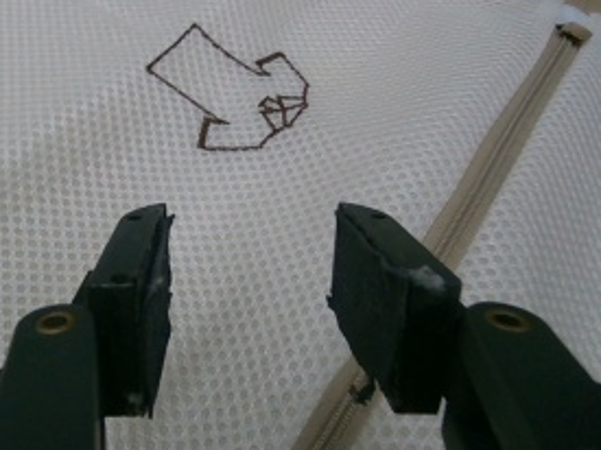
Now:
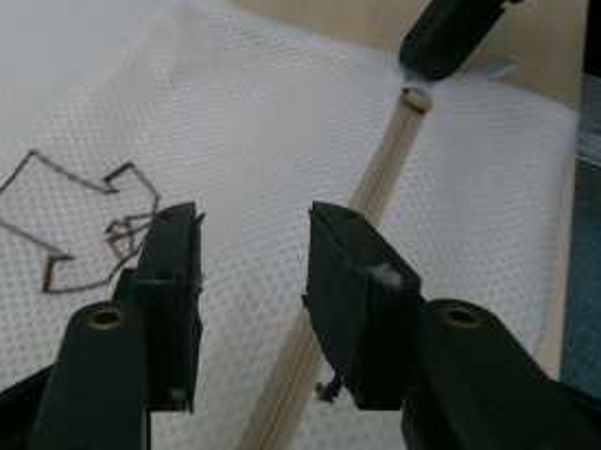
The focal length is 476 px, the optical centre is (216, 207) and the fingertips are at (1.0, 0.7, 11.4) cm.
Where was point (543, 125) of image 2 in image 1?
out of view
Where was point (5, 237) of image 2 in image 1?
[167, 93]
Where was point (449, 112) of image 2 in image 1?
out of view
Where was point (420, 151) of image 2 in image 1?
[575, 79]
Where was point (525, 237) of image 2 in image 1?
out of view
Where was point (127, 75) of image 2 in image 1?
out of view
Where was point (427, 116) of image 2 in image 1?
[585, 47]
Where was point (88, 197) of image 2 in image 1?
[242, 75]
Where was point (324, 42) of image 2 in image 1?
out of view
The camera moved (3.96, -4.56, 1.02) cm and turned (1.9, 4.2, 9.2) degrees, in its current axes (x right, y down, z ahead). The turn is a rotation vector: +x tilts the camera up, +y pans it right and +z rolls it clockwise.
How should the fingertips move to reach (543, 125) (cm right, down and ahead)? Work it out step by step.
Match in image 1: out of view, so can't triangulate
Estimated depth ≈ 21.2 cm
Right of the camera = (x − centre x) × depth / focal length = (543 − 216) × 21.2 / 476 = 14.6 cm
Down from the camera = (y − centre y) × depth / focal length = (125 − 207) × 21.2 / 476 = -3.7 cm
From the fingertips = (right, down, depth) − fingertips = (14.6, -3.7, 21.2) − (1.0, 0.7, 11.4) = (13.6, -4.4, 9.8) cm
Would the fingertips close on that exact spot? no
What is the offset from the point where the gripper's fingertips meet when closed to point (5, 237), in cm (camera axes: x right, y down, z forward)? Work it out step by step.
Match in image 1: (167, 93)
Lens distortion: small
Corrected for the turn = (167, 93) rotated by (-1.9, -4.2, -9.2) degrees = (116, 120)
Shift in y = 120 − 237 = -117 px
Pixels from centre = 120 − 207 = -87 px
Depth = (focal length × move down − pixels from centre × move ahead) / shift = (476 × (-4.56) − (-87) × 1.02) / (-117) = (-2170.56 − (-88.74)) / (-117) = -2081.82 / (-117) = 17.8 cm
Right of the camera = (x − centre x) × depth / focal length = (5 − 216) × 17.8 / 476 = -7.9 cm
Down from the camera = (y − centre y) × depth / focal length = (237 − 207) × 17.8 / 476 = 1.1 cm
From the fingertips = (right, down, depth) − fingertips = (-7.9, 1.1, 17.8) − (1.0, 0.7, 11.4) = (-8.9, 0.4, 6.4) cm
Would the fingertips close on that exact spot? no
